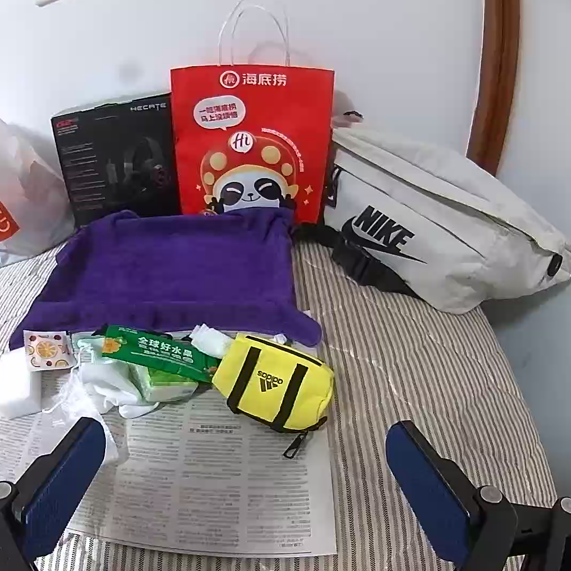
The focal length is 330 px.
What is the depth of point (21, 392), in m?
0.29
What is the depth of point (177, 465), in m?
0.27
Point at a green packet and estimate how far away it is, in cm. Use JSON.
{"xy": [130, 345], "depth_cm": 29.8}
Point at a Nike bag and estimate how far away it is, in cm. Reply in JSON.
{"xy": [422, 224], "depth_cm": 36.5}
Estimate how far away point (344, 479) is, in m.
0.26
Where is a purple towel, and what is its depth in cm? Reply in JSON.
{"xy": [169, 272], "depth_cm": 45.8}
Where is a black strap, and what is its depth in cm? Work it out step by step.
Position in the image: (243, 376)
Opposite edges: (231, 410), (253, 347)
Apparent size = sqrt((253 - 231)**2 + (410 - 347)**2) = 67 px
Real size ~ 6.3 cm
Depth = focal length * real size / apparent size = 330 * 6.3 / 67 = 31.0 cm
